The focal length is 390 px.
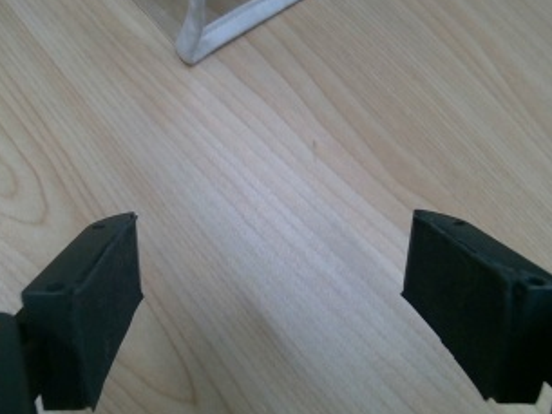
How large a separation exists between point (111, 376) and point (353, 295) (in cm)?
9.0

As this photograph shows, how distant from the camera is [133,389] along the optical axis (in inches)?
4.64

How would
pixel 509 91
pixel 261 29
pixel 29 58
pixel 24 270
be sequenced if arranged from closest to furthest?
pixel 24 270, pixel 29 58, pixel 261 29, pixel 509 91

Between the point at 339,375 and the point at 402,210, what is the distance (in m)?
0.074

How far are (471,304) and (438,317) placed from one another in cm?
1.2

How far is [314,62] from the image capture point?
0.614 feet

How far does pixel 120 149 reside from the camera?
142 mm

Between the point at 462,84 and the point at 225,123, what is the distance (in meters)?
0.133

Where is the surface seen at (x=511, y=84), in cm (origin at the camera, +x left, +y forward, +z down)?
(-12.8, 22.7, -6.8)

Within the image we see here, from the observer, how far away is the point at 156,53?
16.1cm

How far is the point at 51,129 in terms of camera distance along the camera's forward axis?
5.36 inches

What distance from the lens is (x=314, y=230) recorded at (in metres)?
0.157

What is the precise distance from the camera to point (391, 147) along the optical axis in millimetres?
184

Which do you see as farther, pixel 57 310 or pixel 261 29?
pixel 261 29

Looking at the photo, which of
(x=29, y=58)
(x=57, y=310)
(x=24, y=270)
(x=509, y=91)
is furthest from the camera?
(x=509, y=91)

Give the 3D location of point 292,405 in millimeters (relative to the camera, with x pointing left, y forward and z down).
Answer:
(-5, 132, 67)

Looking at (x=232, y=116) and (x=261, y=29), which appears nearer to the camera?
(x=232, y=116)

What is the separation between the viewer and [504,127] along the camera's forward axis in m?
0.213

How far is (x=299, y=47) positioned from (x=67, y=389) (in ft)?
0.558

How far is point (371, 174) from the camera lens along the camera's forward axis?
0.175m

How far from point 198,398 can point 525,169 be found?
0.621ft

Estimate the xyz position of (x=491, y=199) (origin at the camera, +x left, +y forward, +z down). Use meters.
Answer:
(-0.100, 0.193, -0.003)

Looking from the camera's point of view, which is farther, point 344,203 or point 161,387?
point 344,203
